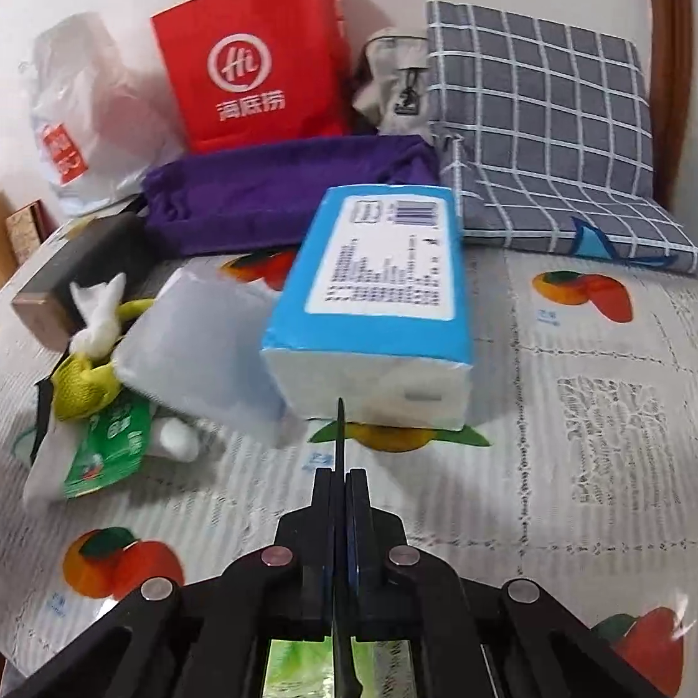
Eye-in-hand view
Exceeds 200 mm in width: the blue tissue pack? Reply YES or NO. NO
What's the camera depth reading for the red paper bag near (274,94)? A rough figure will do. Roughly 379 mm from the viewpoint.
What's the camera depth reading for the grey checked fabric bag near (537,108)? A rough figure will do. Maybe 283 mm.
